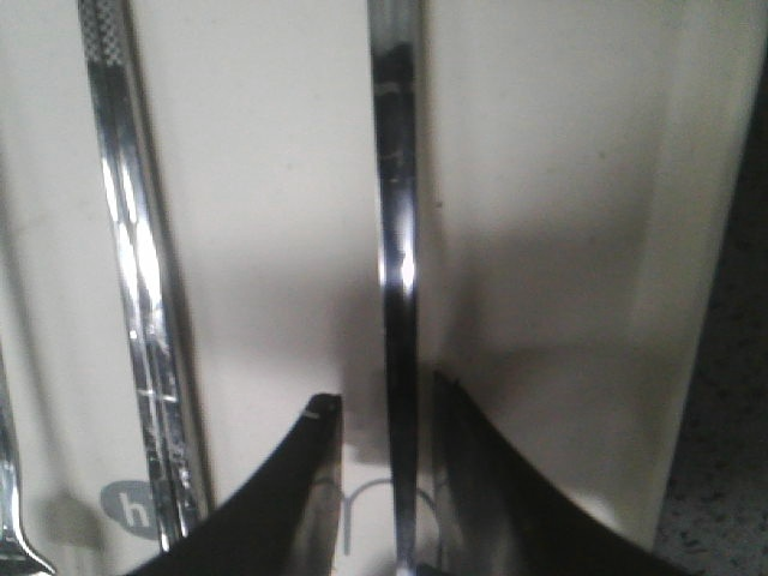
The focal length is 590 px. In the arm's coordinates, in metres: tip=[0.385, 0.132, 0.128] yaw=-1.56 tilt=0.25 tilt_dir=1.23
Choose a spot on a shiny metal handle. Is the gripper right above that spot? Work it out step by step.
Shiny metal handle: pixel (169, 429)
Where the gripper would land: (405, 412)
Gap right in the image ≈ -0.057 m
Gap up in the image ≈ -0.010 m
Image right, in the arm's axes = (cos(yaw), sin(yaw)) = (cos(-1.56), sin(-1.56)) = (0.011, -1.000)
Image up, in the arm's axes = (-sin(yaw), cos(yaw)) = (1.000, 0.011)
Move = gap right × image right + gap up × image up = -0.057 × (0.011, -1.000) + (-0.010) × (1.000, 0.011) = (-0.011, 0.057) m
New position = tip + move = (0.385, 0.132) + (-0.011, 0.057) = (0.374, 0.189) m
Distance to move = √((-0.011)² + 0.057²) = 0.058 m
Lined up (within 0.02 m)? 0.058 ≥ 0.02, so no
